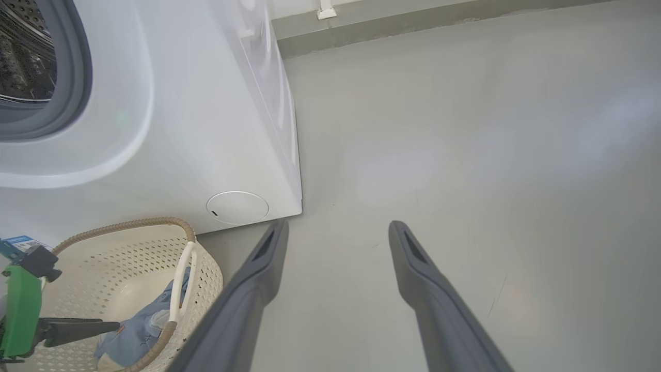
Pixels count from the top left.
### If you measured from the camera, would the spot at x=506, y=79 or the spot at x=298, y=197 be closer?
The spot at x=298, y=197

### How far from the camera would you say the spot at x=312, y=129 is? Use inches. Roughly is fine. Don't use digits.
Twenty-six inches

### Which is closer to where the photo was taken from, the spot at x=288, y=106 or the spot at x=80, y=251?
The spot at x=80, y=251

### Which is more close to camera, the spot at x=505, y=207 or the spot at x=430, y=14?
The spot at x=505, y=207

